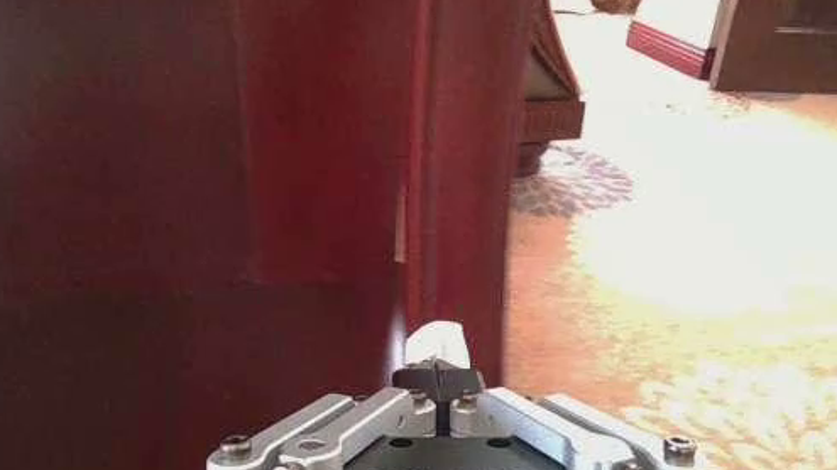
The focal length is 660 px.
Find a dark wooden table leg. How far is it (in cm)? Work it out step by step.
Location: (460, 71)
Edges: (412, 86), (521, 99)
Apparent size = √((521 - 412)² + (99 - 86)²) = 110 px
Physical size ≈ 7.0 cm
Distance from the camera = focal length · physical size / apparent size = 660 · 7.0 / 110 = 42.0 cm
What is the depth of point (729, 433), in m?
0.729
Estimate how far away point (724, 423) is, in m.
0.744
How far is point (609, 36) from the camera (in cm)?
231.4
